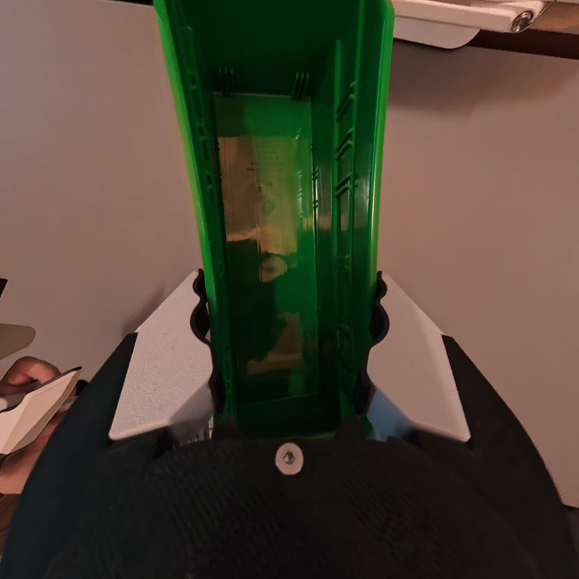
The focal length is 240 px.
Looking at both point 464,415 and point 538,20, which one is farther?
point 538,20

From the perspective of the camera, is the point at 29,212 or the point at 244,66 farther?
the point at 29,212

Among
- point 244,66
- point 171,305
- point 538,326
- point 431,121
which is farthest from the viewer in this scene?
point 538,326

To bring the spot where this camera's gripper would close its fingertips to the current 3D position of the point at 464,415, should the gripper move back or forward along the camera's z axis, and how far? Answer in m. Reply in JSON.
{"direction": "back", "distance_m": 0.091}

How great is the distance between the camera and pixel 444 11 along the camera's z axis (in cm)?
17.8

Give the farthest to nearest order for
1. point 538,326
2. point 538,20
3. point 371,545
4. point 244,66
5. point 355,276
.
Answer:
point 538,326 > point 538,20 > point 244,66 > point 355,276 > point 371,545

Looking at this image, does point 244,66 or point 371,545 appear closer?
point 371,545

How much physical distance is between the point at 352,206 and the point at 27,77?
1.548ft

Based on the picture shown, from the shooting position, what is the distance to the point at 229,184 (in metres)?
0.186

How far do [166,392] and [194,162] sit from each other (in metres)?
0.096

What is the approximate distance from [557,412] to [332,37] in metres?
0.545

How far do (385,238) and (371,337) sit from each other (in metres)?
0.230

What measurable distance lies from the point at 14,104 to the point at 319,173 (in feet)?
1.458

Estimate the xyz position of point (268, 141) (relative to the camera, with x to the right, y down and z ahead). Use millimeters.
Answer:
(-16, -113, 186)

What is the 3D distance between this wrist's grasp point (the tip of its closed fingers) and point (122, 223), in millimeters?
325

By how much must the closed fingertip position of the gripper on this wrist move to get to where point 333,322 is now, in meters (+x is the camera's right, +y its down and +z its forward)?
(0.033, 0.039, 0.028)

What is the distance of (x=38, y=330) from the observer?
16.25 inches

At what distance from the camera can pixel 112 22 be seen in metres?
0.291

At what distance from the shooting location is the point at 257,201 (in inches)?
7.57

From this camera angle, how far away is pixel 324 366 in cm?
20.8

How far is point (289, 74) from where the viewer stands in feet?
0.563

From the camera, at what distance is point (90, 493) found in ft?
0.156

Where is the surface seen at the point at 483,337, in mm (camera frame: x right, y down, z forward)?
(274, 68, 343)

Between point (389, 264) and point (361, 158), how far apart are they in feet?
0.741

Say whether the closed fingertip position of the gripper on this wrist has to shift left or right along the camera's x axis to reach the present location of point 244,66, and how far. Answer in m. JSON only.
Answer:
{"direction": "left", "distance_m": 0.031}

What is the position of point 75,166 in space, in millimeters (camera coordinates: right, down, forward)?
(-297, -172, 338)

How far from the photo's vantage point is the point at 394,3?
0.180 m
